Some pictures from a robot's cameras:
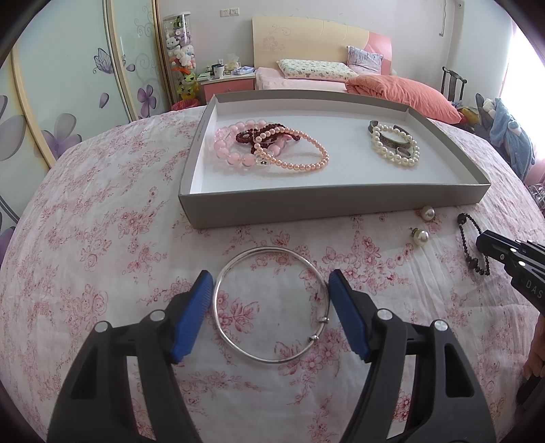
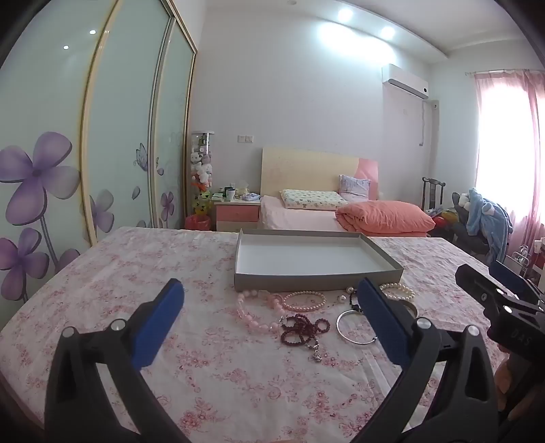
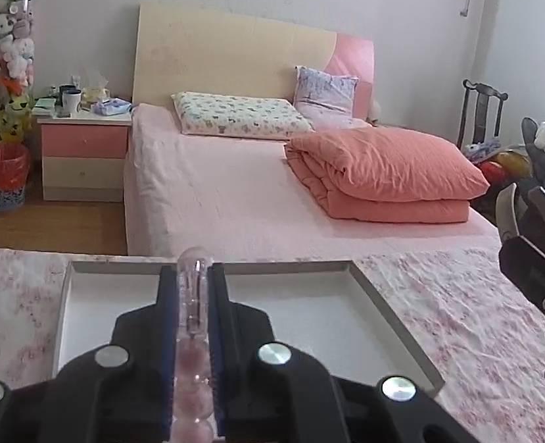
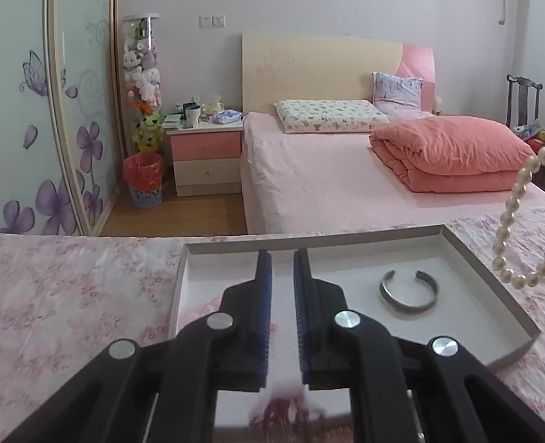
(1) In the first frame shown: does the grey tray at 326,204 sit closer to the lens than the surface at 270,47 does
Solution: yes
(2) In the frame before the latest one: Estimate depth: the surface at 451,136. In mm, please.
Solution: 3126
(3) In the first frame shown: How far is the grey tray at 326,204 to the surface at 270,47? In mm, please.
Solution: 2072
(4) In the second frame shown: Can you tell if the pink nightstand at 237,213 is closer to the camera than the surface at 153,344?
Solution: no
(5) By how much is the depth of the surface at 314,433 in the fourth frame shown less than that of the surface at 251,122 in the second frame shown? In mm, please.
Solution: 1988
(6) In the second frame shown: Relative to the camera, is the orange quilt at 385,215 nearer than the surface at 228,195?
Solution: yes
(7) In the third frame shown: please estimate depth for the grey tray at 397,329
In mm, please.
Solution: 403
